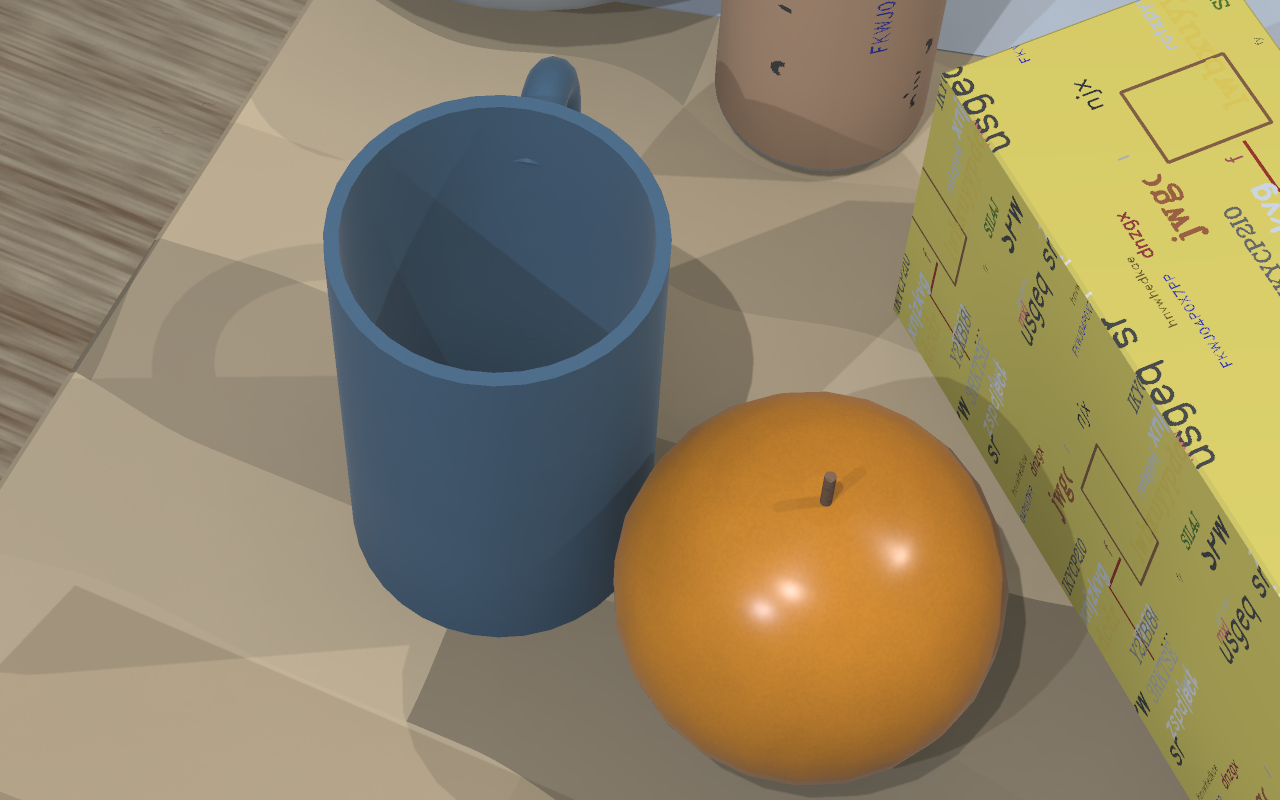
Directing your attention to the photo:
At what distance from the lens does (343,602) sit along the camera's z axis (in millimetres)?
645

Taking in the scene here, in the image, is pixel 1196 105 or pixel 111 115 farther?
pixel 111 115

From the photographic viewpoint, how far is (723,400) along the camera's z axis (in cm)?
67.5

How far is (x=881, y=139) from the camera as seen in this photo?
698 millimetres

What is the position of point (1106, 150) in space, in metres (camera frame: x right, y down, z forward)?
(0.097, -0.052, 0.598)

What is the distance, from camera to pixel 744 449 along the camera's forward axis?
1.922 feet

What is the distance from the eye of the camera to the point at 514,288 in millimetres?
638

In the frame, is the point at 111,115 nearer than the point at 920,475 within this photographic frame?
No

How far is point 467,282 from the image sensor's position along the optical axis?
0.634 m

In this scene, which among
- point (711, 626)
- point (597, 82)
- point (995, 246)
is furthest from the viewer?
point (597, 82)

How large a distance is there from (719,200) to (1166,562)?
0.165 meters

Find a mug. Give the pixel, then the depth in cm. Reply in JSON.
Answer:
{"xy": [497, 289], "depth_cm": 63.9}

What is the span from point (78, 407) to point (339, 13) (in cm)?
12.9

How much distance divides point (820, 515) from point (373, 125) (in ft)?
0.637

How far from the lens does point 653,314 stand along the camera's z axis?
0.561 meters

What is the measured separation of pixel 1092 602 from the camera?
638 millimetres

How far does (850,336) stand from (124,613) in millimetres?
182

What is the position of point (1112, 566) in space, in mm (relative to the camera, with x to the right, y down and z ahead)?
(102, 36, 620)
